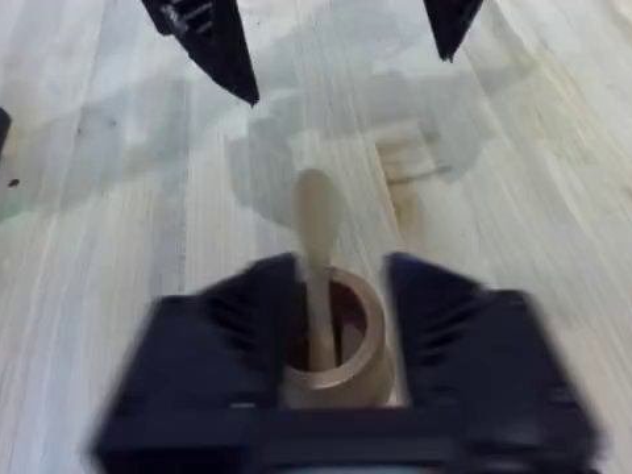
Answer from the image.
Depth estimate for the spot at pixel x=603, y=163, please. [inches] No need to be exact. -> about 12 in
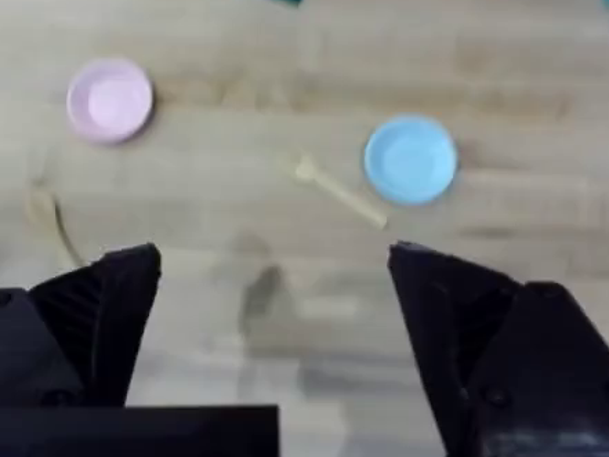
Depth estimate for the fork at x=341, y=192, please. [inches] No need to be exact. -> about 18 in
